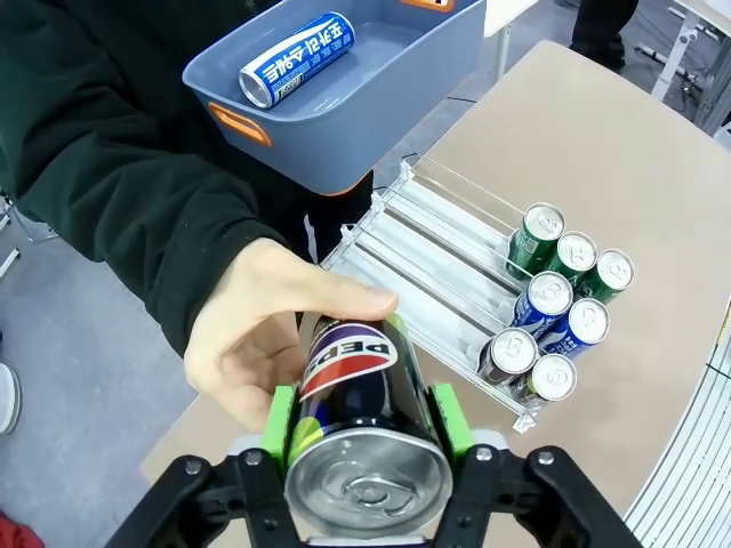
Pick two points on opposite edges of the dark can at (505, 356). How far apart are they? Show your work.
Actual size ~ 4.9 cm
Edges: (494, 337), (517, 376)
Size in the image = sqrt((517 - 494)**2 + (376 - 337)**2) = 45 px
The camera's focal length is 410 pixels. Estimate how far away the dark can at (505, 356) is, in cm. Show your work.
Depth = focal length * actual size / size in the image = 410 * 4.9 / 45 = 44.6 cm
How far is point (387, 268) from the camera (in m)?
0.605
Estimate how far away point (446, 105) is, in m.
1.917
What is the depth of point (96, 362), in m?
1.573
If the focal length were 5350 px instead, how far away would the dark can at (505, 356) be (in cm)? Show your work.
Depth = focal length * actual size / size in the image = 5350 * 4.9 / 45 = 582.6 cm
